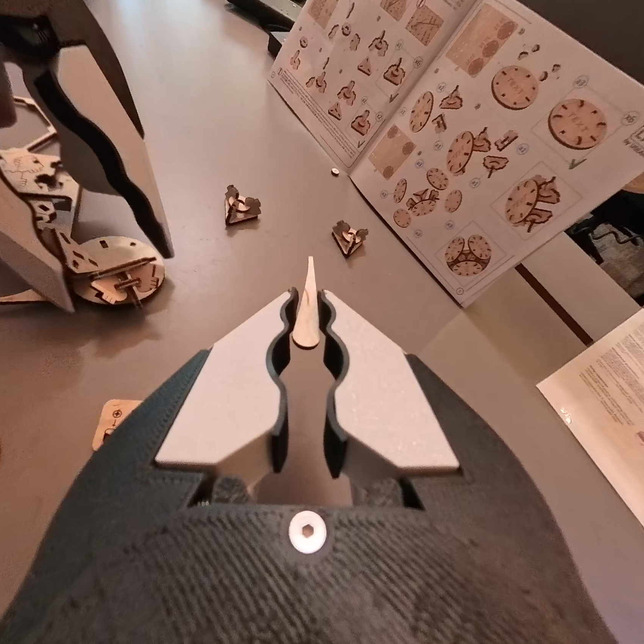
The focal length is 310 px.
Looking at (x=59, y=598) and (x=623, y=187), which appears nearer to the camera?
(x=59, y=598)

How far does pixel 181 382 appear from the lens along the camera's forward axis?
0.267 feet

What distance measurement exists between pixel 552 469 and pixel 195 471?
0.272m

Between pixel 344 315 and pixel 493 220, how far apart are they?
214 millimetres

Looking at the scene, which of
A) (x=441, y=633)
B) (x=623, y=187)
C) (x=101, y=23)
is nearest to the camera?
(x=441, y=633)

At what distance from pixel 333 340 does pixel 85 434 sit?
0.133 metres

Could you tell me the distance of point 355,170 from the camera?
327mm

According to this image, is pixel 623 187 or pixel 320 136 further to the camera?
pixel 320 136

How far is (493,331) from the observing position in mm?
290

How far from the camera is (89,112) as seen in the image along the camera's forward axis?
138 millimetres

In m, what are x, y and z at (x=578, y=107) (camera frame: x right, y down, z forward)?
(0.175, -0.147, 0.217)

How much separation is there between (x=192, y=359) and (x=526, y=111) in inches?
11.49

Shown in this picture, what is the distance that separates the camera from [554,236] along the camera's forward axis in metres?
0.239

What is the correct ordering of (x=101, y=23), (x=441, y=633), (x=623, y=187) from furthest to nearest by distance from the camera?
(x=101, y=23) → (x=623, y=187) → (x=441, y=633)

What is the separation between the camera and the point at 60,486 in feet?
0.429

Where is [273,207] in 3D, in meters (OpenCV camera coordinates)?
(-0.044, -0.102, 0.268)

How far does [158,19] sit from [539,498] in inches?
21.58

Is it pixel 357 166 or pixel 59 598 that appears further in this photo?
pixel 357 166

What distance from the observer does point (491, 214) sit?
0.851 ft

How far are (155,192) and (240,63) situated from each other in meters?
0.323

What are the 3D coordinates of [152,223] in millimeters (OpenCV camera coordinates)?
(-98, -57, 172)

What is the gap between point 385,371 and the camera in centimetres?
8.8

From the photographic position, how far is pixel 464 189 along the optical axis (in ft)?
0.877
